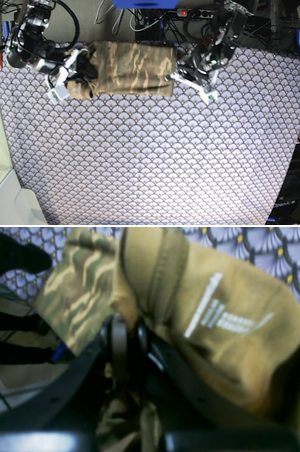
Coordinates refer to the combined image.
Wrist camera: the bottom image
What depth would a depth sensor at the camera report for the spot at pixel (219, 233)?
~19.1 centimeters

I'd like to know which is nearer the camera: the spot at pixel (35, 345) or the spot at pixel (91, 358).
The spot at pixel (91, 358)

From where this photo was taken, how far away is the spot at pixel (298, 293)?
~17.1 centimeters

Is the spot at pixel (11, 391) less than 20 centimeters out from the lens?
No

